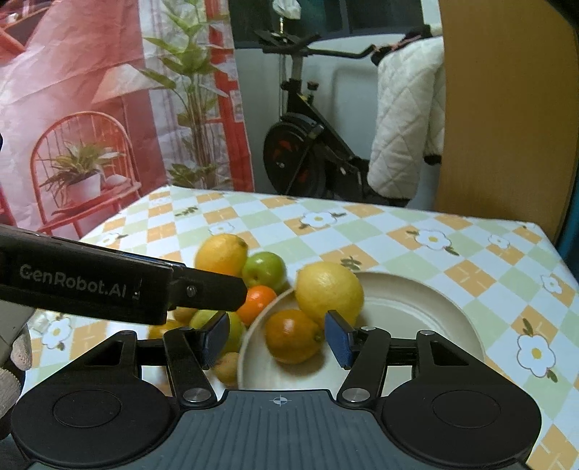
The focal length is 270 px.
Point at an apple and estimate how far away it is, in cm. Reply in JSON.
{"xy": [264, 268], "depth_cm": 27.1}
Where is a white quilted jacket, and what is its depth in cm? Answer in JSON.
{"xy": [411, 74], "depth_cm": 53.5}
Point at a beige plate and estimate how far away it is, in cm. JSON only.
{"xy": [401, 306], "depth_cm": 24.0}
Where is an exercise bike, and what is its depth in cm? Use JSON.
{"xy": [308, 160], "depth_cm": 122.6}
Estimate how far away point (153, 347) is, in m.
0.083
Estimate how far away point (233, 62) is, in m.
0.924
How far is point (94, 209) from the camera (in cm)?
84.2
